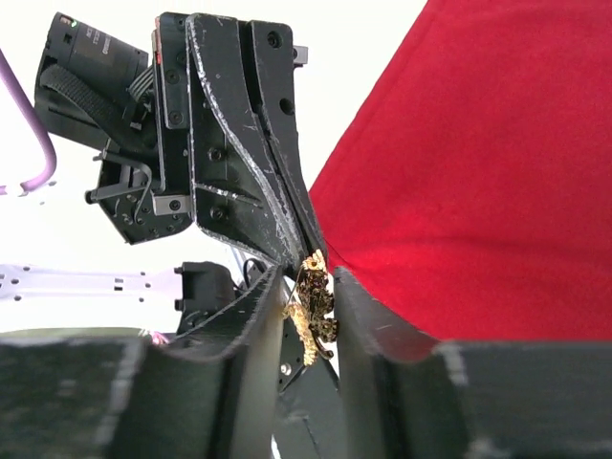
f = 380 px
How far does the camera sit from point 484,249? [mm] -> 338 mm
Ranking point 338,290 and point 386,232 by distance from the camera, which comes out farther? -> point 386,232
Can you tell how far point 336,72 is from the camera? [mm] -> 604 mm
depth from camera for point 566,134
[mm] -> 313 mm
What depth does the camera see point 225,43 at? [mm] -> 173 mm
What's the range from the camera to point 354,127? [mm] -> 526 mm
